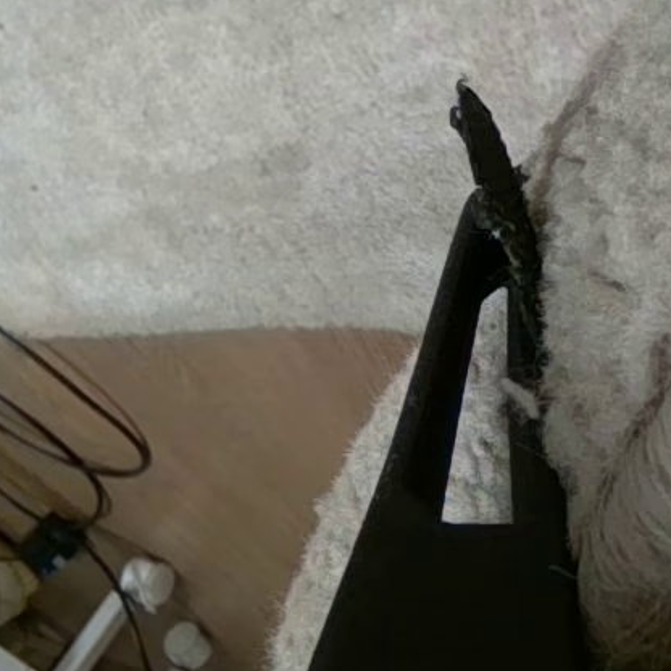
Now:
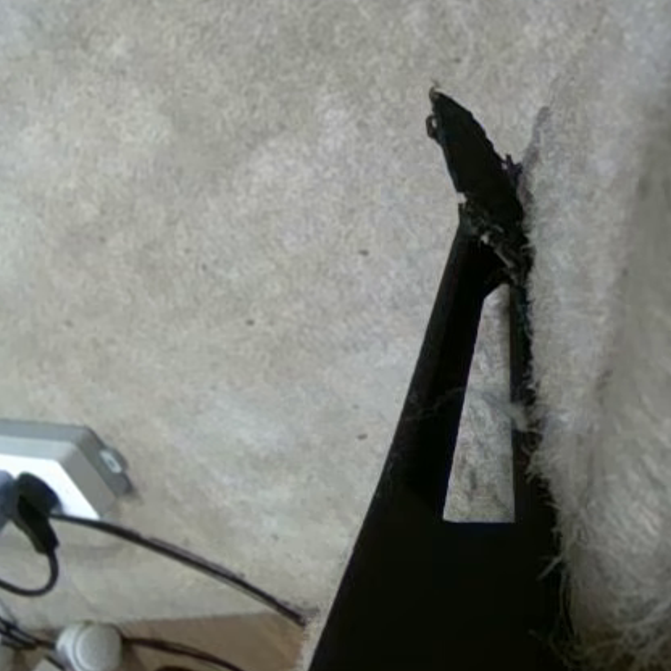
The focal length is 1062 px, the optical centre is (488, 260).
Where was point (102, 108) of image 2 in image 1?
out of view
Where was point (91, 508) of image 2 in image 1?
out of view
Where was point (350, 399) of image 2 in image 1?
[18, 153]
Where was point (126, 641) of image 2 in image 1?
out of view
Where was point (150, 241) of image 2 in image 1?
out of view
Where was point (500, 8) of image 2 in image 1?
out of view
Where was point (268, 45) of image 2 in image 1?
out of view
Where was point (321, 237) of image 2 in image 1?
out of view
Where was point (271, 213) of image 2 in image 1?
out of view
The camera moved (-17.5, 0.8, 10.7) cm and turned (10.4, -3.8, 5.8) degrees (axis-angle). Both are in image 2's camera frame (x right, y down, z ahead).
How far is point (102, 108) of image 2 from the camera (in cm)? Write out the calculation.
In image 1: out of view, so can't triangulate
Estimated depth ≈ 50.5 cm
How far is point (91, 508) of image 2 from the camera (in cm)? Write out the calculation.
In image 1: out of view, so can't triangulate
Estimated depth ≈ 72.3 cm
